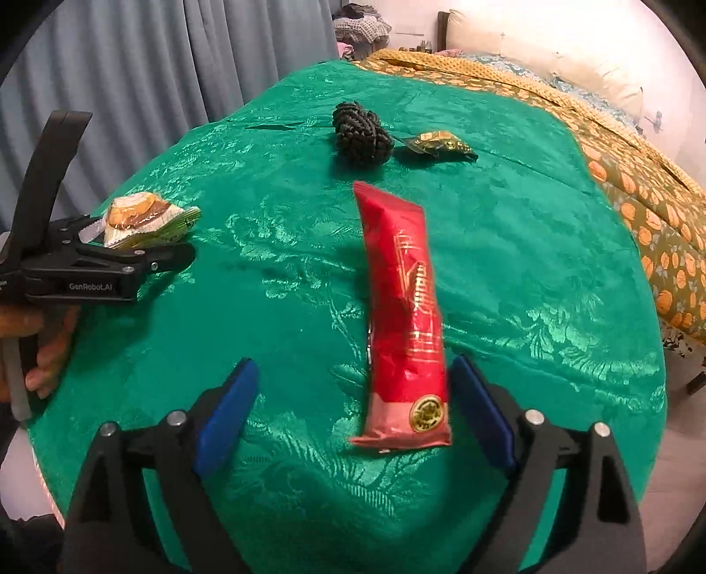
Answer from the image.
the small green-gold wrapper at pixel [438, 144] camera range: 23.0 centimeters
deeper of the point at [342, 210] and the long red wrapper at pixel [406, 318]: the point at [342, 210]
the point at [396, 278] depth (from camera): 10.4 centimeters
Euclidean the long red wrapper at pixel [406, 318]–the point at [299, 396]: 5.6 centimeters
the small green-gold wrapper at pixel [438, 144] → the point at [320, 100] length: 30.8 centimeters
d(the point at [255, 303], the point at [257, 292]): 0.8 centimeters
